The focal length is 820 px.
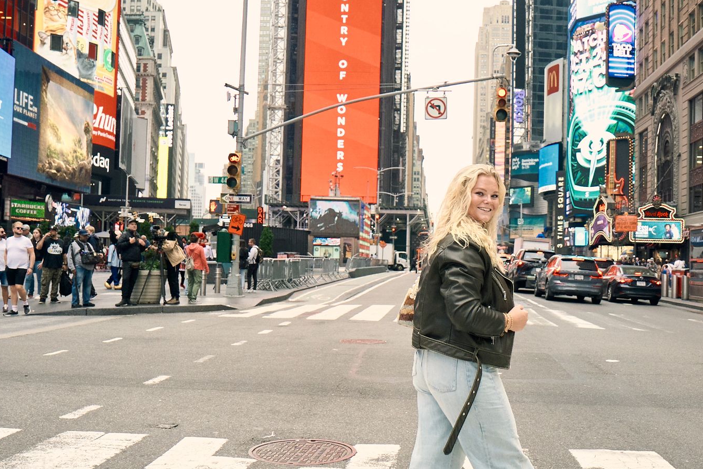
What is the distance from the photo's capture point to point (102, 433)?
20.0ft

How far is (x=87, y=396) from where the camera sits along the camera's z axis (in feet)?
25.1

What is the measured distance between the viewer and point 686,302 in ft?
93.8

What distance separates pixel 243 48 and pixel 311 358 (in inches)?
620

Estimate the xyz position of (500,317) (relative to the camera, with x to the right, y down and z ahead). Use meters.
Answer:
(0.57, 0.32, 3.09)

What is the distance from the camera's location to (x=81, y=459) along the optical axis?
5325 millimetres

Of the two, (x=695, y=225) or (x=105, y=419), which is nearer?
(x=105, y=419)

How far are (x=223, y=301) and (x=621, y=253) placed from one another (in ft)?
169

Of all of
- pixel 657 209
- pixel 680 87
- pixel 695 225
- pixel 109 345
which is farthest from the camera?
pixel 680 87

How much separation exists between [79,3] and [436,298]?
84.8 metres

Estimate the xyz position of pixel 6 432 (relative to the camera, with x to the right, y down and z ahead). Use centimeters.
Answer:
(-252, 145, 609)

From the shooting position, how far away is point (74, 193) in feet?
255

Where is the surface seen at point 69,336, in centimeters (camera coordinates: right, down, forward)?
(-434, 158, 1283)

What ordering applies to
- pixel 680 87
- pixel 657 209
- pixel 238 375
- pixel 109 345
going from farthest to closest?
pixel 680 87
pixel 657 209
pixel 109 345
pixel 238 375

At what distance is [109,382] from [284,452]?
3.52 meters

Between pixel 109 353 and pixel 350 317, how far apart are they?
26.2 ft

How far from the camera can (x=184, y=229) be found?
262 feet

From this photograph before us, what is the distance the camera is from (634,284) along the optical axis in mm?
27379

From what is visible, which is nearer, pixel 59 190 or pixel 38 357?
pixel 38 357

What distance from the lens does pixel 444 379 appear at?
3.18 meters

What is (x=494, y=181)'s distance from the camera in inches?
133

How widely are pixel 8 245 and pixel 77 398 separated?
9545 mm

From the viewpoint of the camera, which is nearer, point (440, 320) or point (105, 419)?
point (440, 320)
